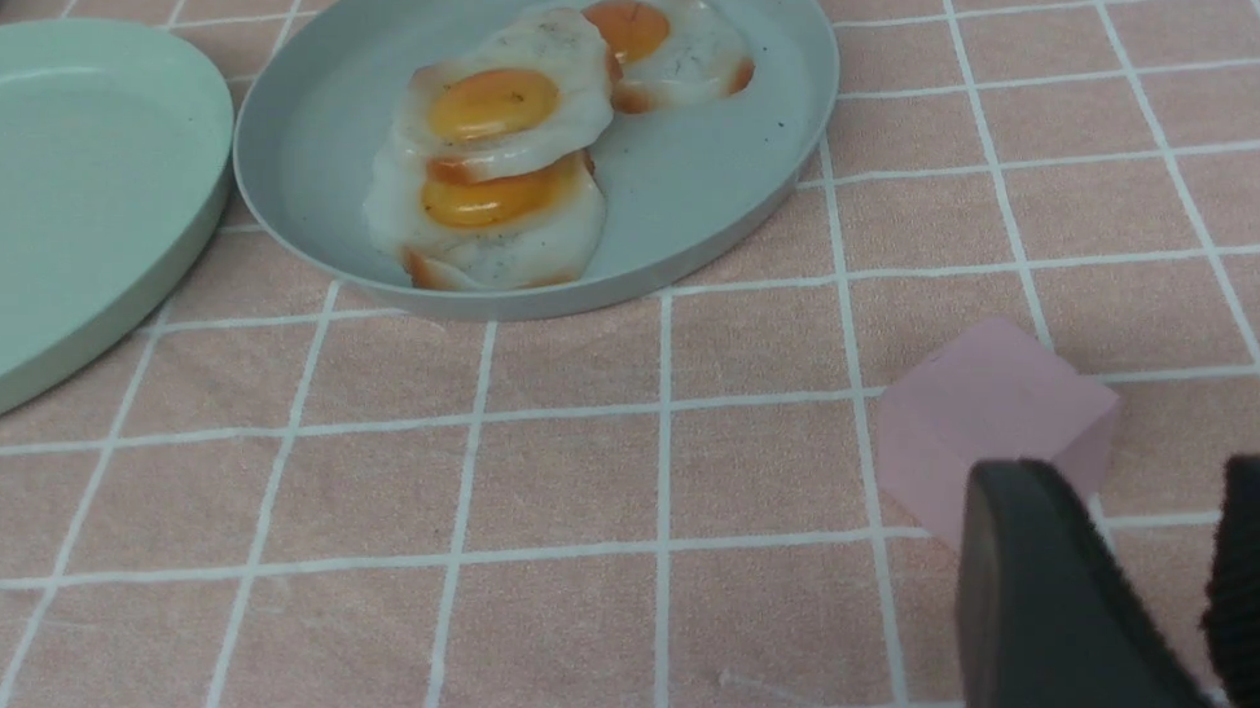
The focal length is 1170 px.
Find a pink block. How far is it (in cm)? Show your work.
Location: (995, 401)
Opposite edges: (928, 529), (1052, 353)
Size in pixels = √((1052 − 928)² + (529 − 353)²) = 215 px
Actual size ≈ 4.6 cm
Depth = focal length × actual size ÷ size in pixels = 1170 × 4.6 ÷ 215 = 25.0 cm
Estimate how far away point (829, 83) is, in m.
0.360
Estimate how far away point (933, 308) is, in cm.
30.5
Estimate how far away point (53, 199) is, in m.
0.375
